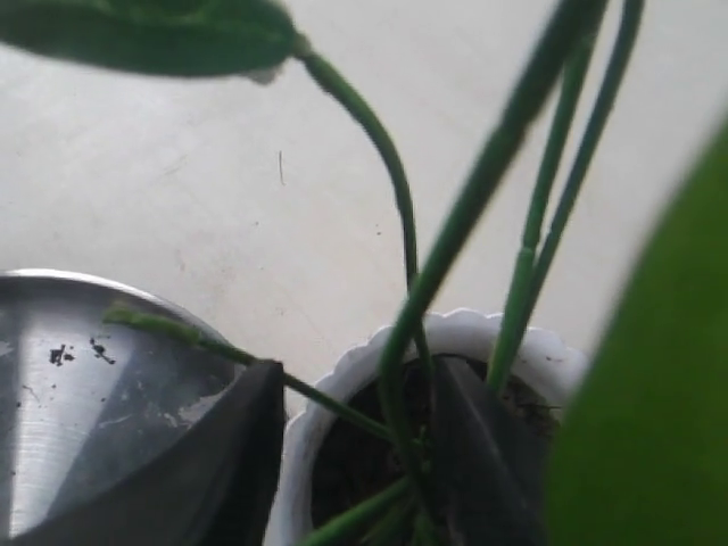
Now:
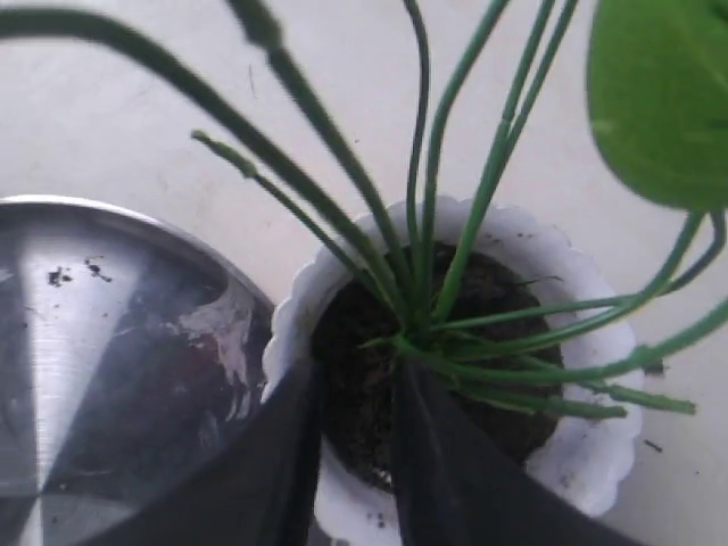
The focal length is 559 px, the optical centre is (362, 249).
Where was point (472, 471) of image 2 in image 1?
on the gripper
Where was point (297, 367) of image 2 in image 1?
on the gripper
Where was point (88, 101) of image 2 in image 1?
[116, 176]
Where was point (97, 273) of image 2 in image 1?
[101, 354]
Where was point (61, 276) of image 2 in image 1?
[64, 355]
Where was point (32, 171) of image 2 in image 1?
[50, 240]
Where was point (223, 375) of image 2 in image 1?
hidden
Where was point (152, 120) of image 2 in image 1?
[178, 198]
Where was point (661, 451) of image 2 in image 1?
out of view
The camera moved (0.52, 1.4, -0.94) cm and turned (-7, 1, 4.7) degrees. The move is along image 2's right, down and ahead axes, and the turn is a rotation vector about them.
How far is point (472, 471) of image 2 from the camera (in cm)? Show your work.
Same point in image 1: it moves with the camera, so can't triangulate
Depth by eye ≈ 7.6 cm
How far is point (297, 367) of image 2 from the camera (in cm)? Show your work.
Same point in image 1: it moves with the camera, so can't triangulate
Depth by eye ≈ 11.0 cm
